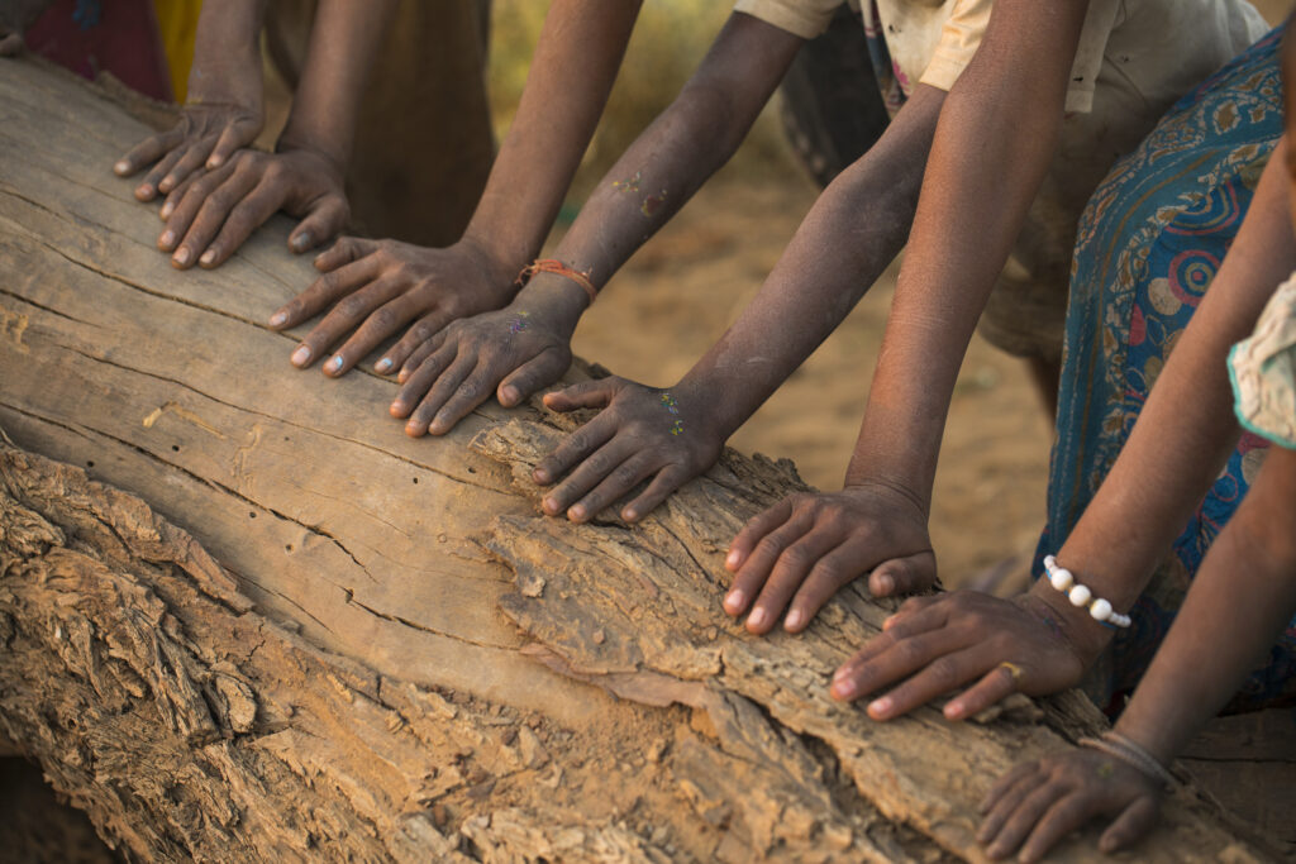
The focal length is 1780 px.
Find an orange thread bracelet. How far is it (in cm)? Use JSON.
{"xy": [558, 272], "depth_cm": 108.0}
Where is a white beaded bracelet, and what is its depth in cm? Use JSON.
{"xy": [1082, 595], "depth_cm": 87.3}
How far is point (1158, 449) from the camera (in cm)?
86.0
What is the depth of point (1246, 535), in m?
0.814
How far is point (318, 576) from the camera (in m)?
0.963
